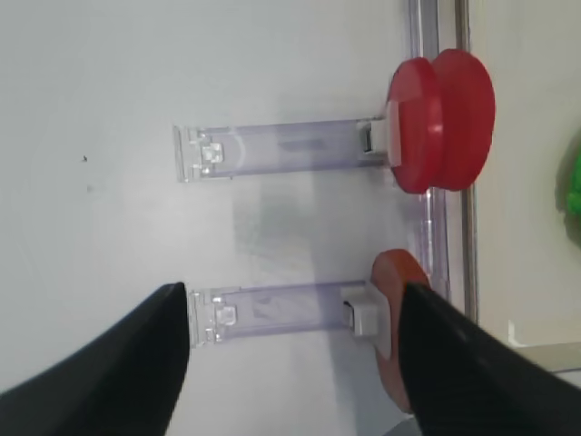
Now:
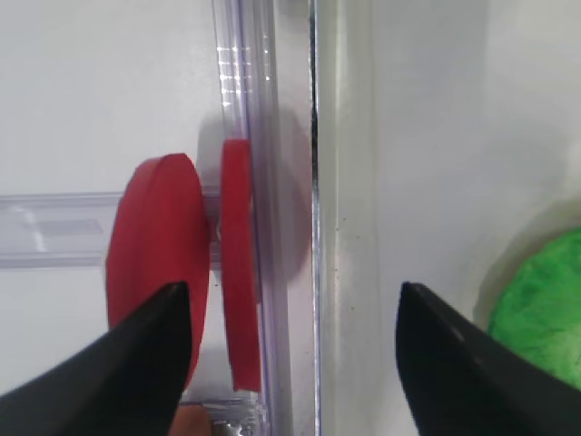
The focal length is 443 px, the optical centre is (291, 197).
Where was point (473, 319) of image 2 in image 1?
[555, 195]
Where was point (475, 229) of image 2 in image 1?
[548, 132]
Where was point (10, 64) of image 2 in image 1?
[283, 43]
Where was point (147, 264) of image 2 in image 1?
[433, 87]
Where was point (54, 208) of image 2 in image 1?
[295, 131]
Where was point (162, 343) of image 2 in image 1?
on the gripper
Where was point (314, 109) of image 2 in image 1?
hidden
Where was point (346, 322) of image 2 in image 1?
[477, 204]
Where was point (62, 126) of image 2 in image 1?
[308, 78]
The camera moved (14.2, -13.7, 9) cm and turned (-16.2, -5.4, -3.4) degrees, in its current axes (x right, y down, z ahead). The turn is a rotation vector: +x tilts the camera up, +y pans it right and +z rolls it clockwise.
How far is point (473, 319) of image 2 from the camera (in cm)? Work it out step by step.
In image 1: (555, 195)
Lens distortion: small
With the camera's turn undone = (555, 195) rotated by (16.2, 5.4, 3.4) degrees = (631, 81)
Parallax in y = 81 − 319 = -238 px
Pixels from centre = 81 − 197 = -116 px
Depth = (focal length × move down − pixels from centre × move ahead) / parallax = (443 × (-13.7) − (-116) × 9) / (-238) = (-6069.1 − (-1044)) / (-238) = -5025.1 / (-238) = 21.1 cm
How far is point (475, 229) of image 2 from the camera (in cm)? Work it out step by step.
In image 1: (548, 132)
Lens distortion: small
With the camera's turn undone = (548, 132) rotated by (16.2, 5.4, 3.4) degrees = (641, 5)
Parallax in y = 5 − 229 = -224 px
Pixels from centre = 5 − 197 = -192 px
Depth = (focal length × move down − pixels from centre × move ahead) / parallax = (443 × (-13.7) − (-192) × 9) / (-224) = (-6069.1 − (-1728)) / (-224) = -4341.1 / (-224) = 19.4 cm
